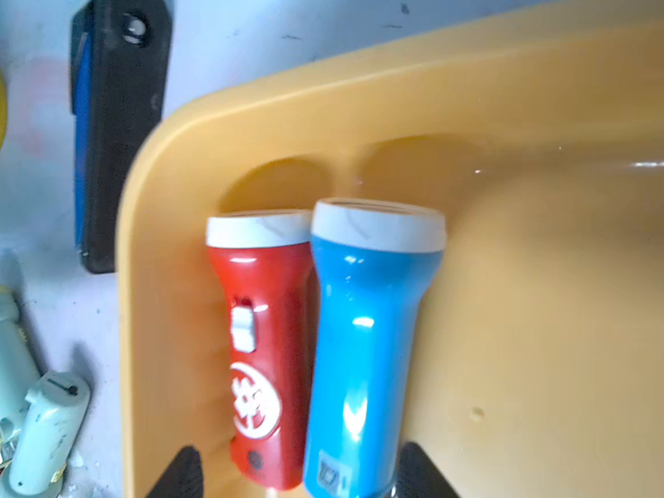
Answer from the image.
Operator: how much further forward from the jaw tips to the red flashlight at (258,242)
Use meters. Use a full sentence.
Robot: Projected onto the approach axis, the distance from the fingertips to the red flashlight at (258,242) comes to 0.071m.
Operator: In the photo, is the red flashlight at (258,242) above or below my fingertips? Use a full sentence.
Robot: The red flashlight at (258,242) appears above the fingertips in the photo.
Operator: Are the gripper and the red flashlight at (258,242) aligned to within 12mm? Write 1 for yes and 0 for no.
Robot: 0
